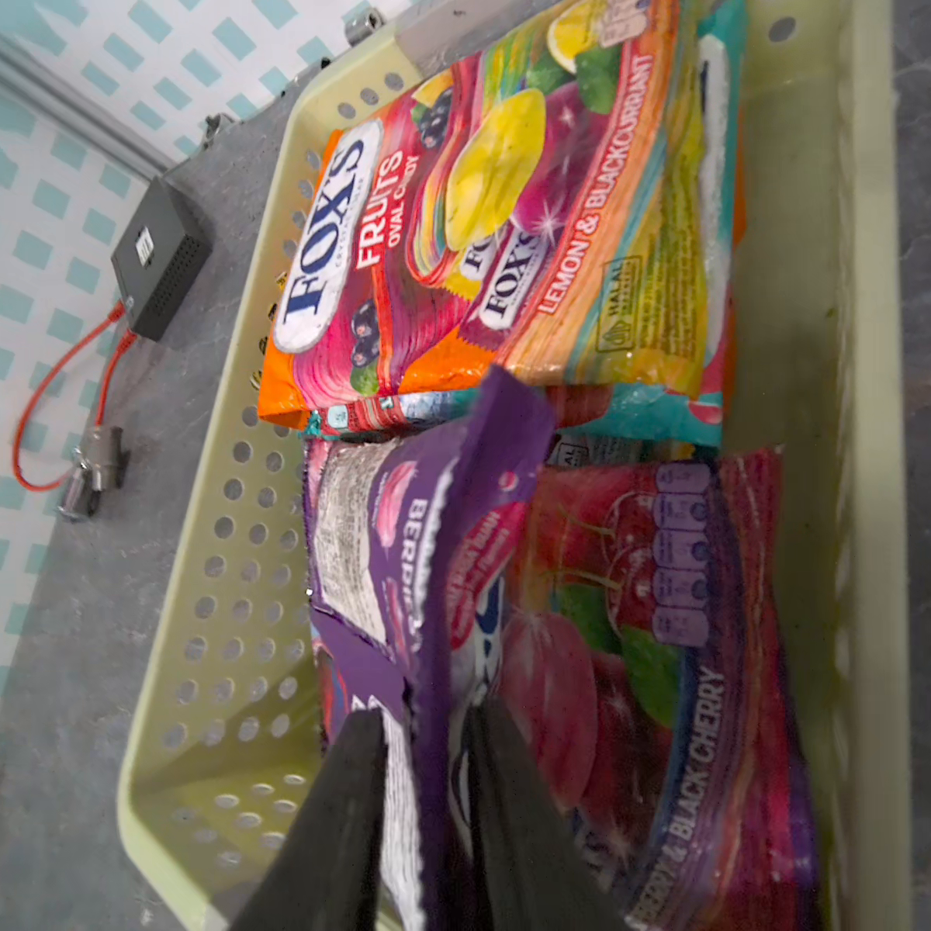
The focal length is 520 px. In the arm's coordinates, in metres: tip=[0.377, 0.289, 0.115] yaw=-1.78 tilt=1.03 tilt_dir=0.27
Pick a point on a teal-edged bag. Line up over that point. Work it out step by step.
Teal-edged bag: at (628, 415)
Going straight down, the gripper lands at: (559, 732)
Gap right in the image ~ 0.034 m
Gap up in the image ~ 0.067 m
Image right, in the arm's axes = (cos(yaw), sin(yaw)) = (cos(-1.78), sin(-1.78)) = (-0.208, -0.978)
Image up, in the arm's axes = (-sin(yaw), cos(yaw)) = (0.978, -0.208)
Move = gap right * image right + gap up * image up = 0.034 * (-0.208, -0.978) + 0.067 * (0.978, -0.208) = (0.058, -0.047) m
Goal = tip + move = (0.377, 0.289) + (0.058, -0.047) = (0.435, 0.242) m
Length of the move = sqrt(0.058**2 + (-0.047)**2) = 0.075 m
Lined up to begin with (within 0.02 m)? 0.075 >= 0.02, so no
